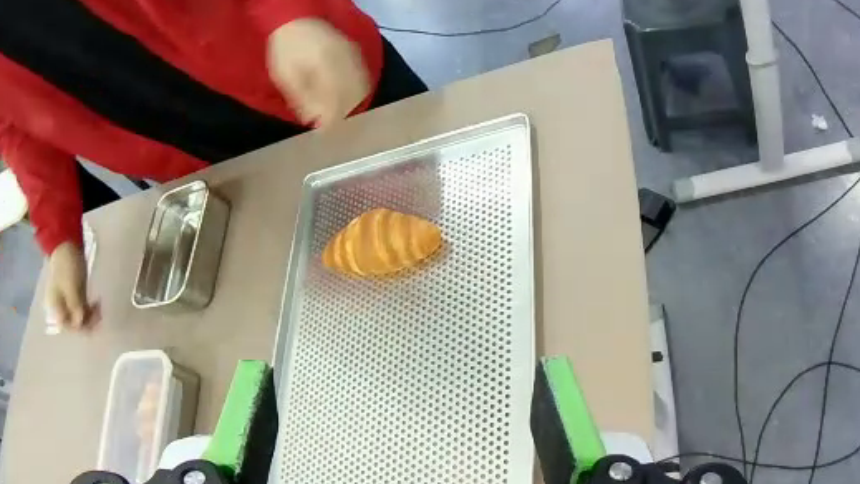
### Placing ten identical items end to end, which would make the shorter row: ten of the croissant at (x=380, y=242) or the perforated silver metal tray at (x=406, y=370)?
the croissant

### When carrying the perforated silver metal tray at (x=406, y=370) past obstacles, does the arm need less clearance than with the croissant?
no

